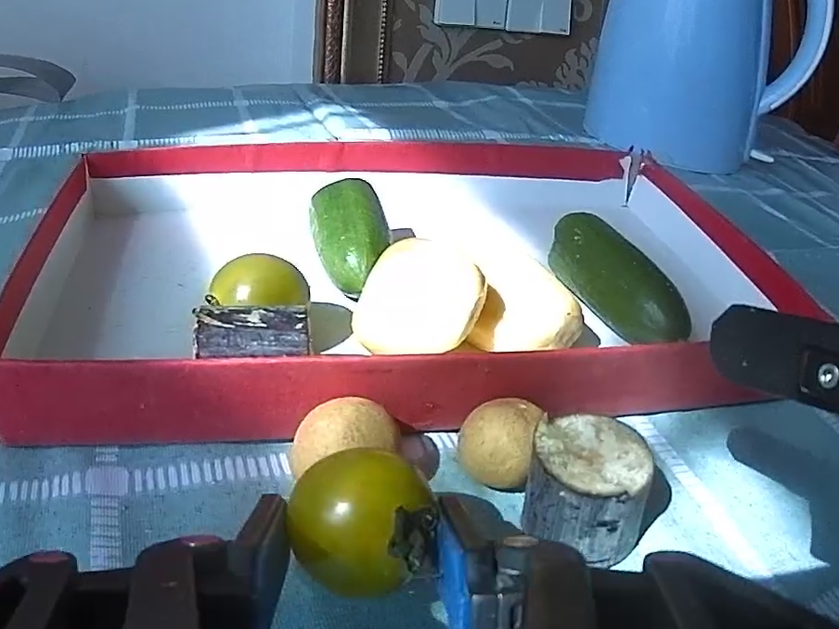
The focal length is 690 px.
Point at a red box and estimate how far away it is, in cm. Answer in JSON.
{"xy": [171, 215], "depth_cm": 33.3}
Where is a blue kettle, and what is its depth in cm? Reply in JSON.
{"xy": [681, 90], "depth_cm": 48.3}
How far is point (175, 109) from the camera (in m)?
0.518
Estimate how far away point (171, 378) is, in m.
0.186
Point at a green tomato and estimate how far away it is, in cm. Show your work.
Pixel: (362, 513)
Edge pixels: (361, 449), (361, 596)
Size in pixels = 596 - 449 = 147 px
Actual size ~ 3.1 cm
Depth = focal length * actual size / size in pixels = 690 * 3.1 / 147 = 14.6 cm
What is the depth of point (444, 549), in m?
0.118
